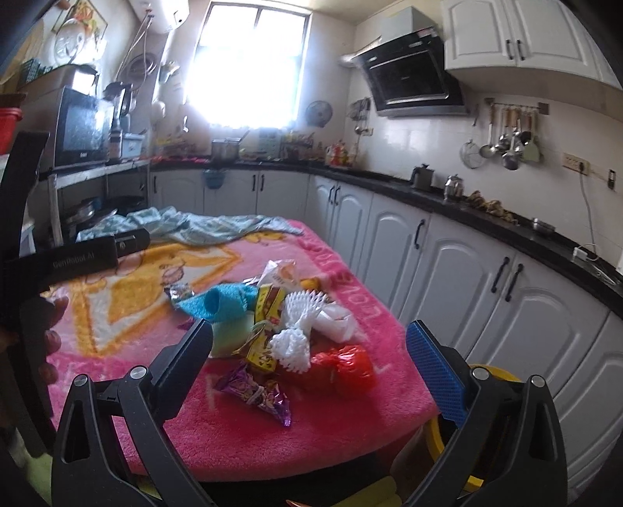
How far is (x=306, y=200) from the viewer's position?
1955 millimetres

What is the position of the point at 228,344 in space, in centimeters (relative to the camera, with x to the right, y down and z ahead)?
(-10.1, 11.0, 27.3)

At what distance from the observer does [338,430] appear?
0.670ft

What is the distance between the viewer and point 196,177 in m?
1.541

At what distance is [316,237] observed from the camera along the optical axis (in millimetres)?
760

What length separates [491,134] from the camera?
93.1cm

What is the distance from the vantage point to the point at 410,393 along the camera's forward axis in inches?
9.89

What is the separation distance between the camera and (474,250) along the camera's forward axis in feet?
2.251

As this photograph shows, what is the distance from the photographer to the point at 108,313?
0.946 feet

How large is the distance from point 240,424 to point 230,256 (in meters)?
0.427

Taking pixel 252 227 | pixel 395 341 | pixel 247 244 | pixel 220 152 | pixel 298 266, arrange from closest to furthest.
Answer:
pixel 395 341 < pixel 298 266 < pixel 247 244 < pixel 252 227 < pixel 220 152

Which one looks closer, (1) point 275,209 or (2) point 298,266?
(2) point 298,266

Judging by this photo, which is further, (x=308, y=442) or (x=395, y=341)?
(x=395, y=341)

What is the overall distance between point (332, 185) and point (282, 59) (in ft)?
5.352

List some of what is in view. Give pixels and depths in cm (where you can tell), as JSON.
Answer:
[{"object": "black counter", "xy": [471, 217], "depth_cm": 67.4}, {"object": "yellow-rimmed bin", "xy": [447, 434]}, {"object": "purple wrapper", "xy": [257, 392], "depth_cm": 21.5}, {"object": "blue cloth", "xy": [218, 302], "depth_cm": 26.5}, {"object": "red bag", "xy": [347, 365], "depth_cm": 23.4}]

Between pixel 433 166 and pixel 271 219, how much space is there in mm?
1209

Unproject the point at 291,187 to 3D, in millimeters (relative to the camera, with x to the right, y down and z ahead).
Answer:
(-150, -558, 1868)

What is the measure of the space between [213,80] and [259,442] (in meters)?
2.531
